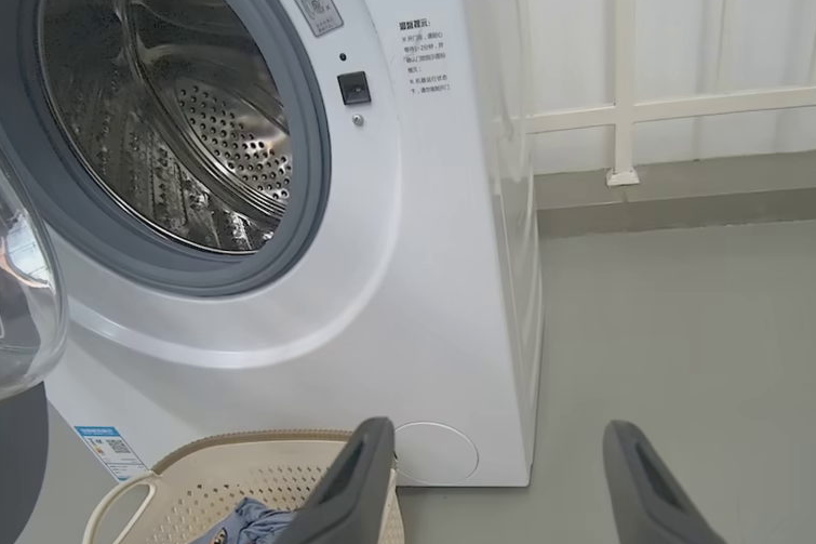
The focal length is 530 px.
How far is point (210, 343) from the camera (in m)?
0.55
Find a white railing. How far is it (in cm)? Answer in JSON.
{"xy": [762, 94], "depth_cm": 103.5}
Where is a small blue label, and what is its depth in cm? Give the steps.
Location: (109, 451)
Endpoints: (92, 426), (133, 476)
Apparent size = √((133 - 92)² + (476 - 426)²) = 65 px
Physical size ≈ 8.3 cm
Depth = focal length × physical size / apparent size = 530 × 8.3 / 65 = 67.7 cm
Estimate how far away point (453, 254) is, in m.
0.44
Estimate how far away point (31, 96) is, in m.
0.46
